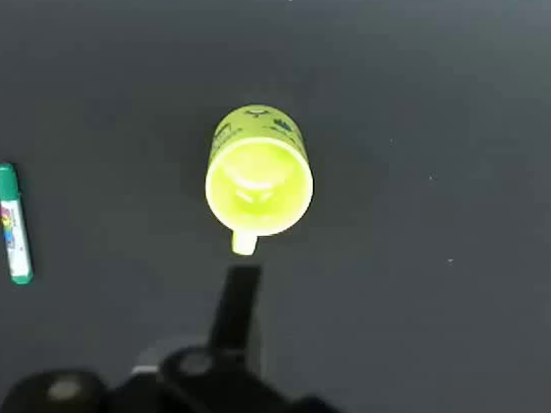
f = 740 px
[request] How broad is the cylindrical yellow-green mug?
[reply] Roughly 9.1cm.
